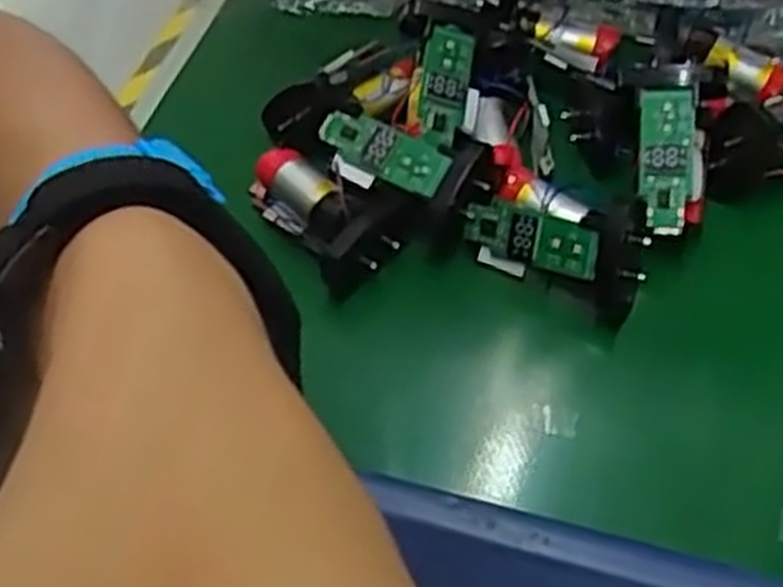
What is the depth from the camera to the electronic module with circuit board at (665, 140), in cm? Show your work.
Opposite edges: (662, 66), (674, 237)
Actual size parallel to the image plane ≈ 5.0 cm
Size in pixels = √((674 - 662)² + (237 - 66)²) = 171 px
Focal length ≈ 1040 px
Distance = focal length · actual size / size in pixels = 1040 · 5.0 / 171 = 30.4 cm
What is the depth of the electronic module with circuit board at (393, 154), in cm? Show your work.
Opposite edges: (319, 130), (442, 181)
Actual size parallel to the image plane ≈ 4.0 cm
Size in pixels = √((442 - 319)² + (181 - 130)²) = 133 px
Distance = focal length · actual size / size in pixels = 1040 · 4.0 / 133 = 31.3 cm
